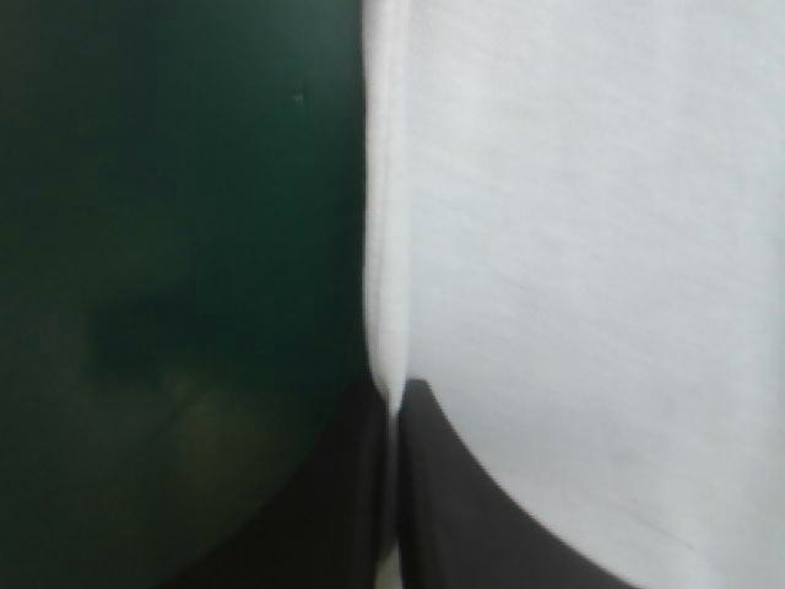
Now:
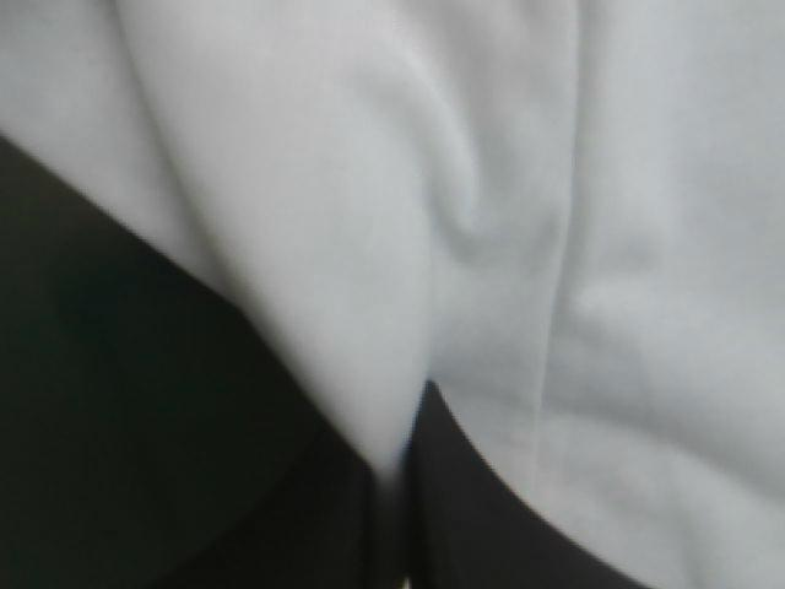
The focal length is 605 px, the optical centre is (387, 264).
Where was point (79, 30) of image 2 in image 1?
out of view
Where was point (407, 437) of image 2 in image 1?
on the gripper
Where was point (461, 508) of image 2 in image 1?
on the gripper
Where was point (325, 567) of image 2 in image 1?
on the gripper
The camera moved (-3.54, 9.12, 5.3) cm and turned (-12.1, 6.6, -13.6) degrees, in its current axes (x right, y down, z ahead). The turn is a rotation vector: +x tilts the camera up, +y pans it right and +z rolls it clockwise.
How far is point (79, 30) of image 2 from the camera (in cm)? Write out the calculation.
Match in image 1: out of view, so can't triangulate
Depth by eye ≈ 9.4 cm
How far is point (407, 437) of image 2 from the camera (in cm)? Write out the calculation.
Match in image 1: it moves with the camera, so can't triangulate
Depth by eye ≈ 9.7 cm
